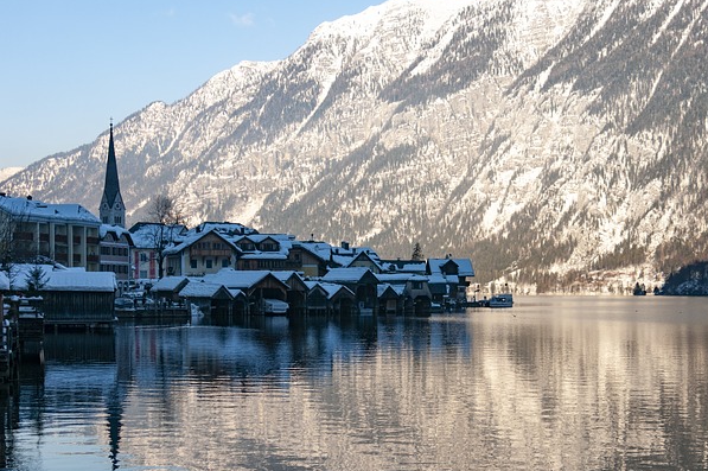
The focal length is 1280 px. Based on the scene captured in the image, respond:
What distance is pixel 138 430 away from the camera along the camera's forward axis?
46065 millimetres

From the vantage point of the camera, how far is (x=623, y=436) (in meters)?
46.2

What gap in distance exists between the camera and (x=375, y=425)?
47990 mm

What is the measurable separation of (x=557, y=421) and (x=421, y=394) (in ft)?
32.1

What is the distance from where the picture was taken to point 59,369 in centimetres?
6883

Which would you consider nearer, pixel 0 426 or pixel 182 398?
pixel 0 426

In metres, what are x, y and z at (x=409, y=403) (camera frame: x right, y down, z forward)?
(2.38, 7.20, 54.54)

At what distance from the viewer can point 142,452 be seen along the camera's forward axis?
41.7 metres

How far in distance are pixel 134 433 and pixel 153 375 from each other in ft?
70.1

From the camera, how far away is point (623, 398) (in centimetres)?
5840

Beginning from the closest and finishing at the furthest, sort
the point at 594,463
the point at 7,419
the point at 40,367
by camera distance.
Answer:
1. the point at 594,463
2. the point at 7,419
3. the point at 40,367

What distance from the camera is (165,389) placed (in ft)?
194

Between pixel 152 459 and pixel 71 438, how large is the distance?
4.93 metres

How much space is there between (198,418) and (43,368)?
74.7 feet

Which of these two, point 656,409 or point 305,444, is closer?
point 305,444

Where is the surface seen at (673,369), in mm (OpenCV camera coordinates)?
(18723, 7866, 74773)

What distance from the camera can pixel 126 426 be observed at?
4682 centimetres

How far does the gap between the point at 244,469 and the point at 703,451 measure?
1573 centimetres

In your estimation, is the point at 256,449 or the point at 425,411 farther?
the point at 425,411

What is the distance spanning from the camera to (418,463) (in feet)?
132

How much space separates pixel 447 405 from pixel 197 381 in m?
14.8

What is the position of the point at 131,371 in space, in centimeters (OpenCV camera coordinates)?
(-1193, 730, 6831)

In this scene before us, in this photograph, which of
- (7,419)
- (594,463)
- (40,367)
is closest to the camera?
(594,463)
